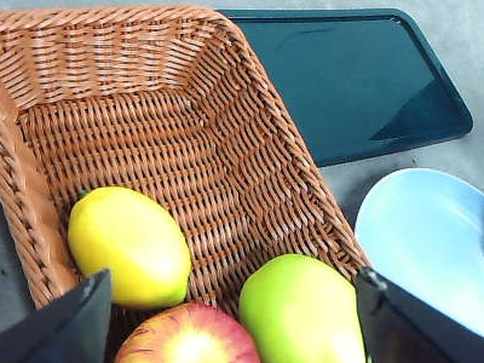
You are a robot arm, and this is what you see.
Relative to the lemon, is a rightward gripper move in the camera view a move toward or away from it? Format: JSON -> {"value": "away from"}
If the gripper slid straight sideways into the lemon, which side of the lemon, as the camera sees it, would not take the hit, left or right? Format: JSON -> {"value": "left"}
